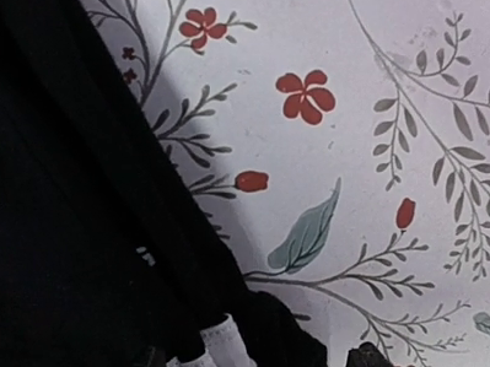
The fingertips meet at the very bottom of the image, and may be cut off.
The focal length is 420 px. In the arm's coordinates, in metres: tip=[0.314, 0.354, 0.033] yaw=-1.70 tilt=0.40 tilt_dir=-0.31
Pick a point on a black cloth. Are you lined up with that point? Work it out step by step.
Black cloth: pixel (21, 174)
Where the gripper would land: (251, 332)
Offset right in the image: about -0.063 m
Offset up in the image: about 0.046 m
Image right, in the arm's axes = (cos(yaw), sin(yaw)) = (cos(-1.70), sin(-1.70)) = (-0.129, -0.992)
Image up, in the arm's axes = (-sin(yaw), cos(yaw)) = (0.992, -0.129)
Move = offset right * image right + offset up * image up = -0.063 * (-0.129, -0.992) + 0.046 * (0.992, -0.129) = (0.054, 0.057) m
Goal = tip + move = (0.314, 0.354) + (0.054, 0.057) = (0.368, 0.411) m
Length of the move = sqrt(0.054^2 + 0.057^2) = 0.079 m
Lined up (within 0.02 m)? 0.079 >= 0.02, so no
